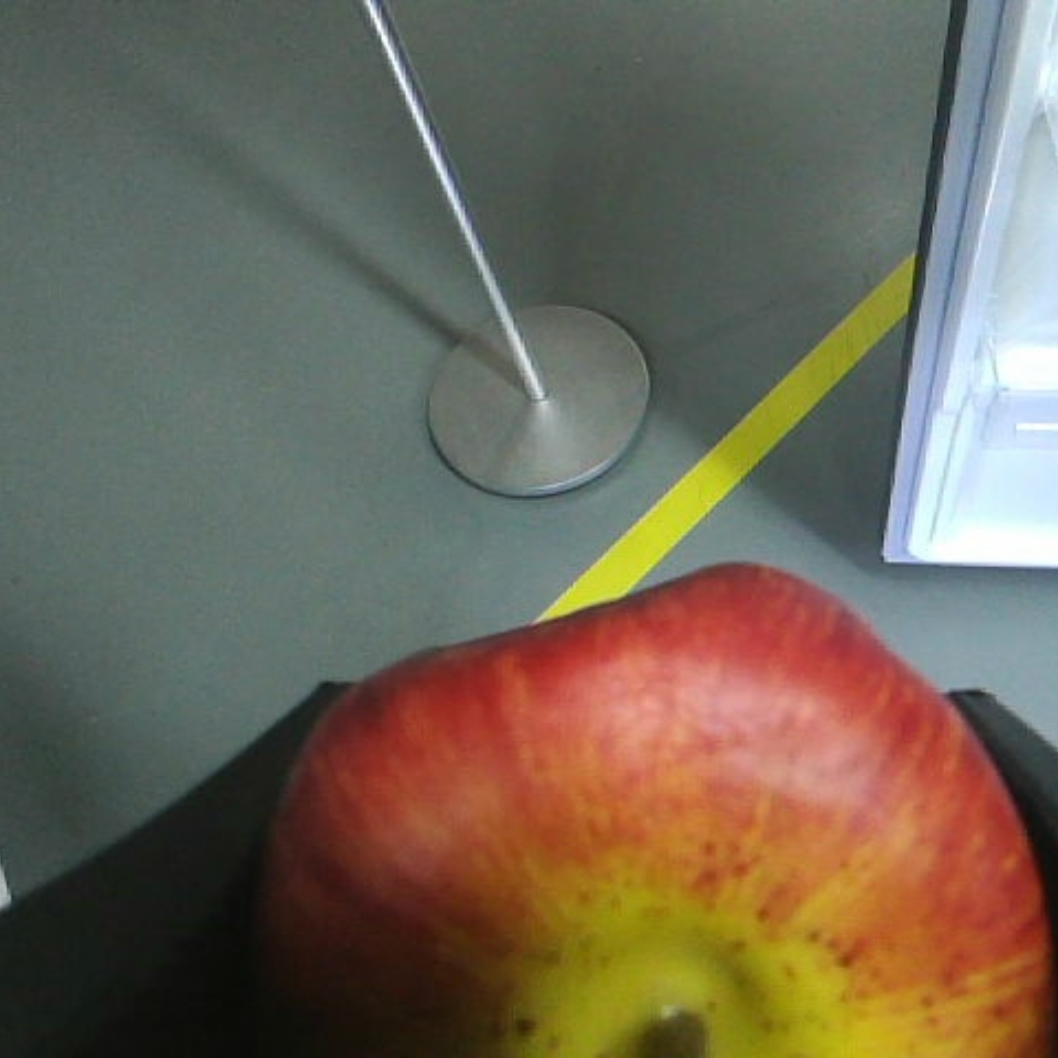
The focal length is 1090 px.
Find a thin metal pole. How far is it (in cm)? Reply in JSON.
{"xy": [466, 219], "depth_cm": 108.3}
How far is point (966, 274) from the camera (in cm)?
70.5
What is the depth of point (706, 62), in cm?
164.5
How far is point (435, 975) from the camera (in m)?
0.066
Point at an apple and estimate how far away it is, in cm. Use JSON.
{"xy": [671, 821], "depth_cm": 8.1}
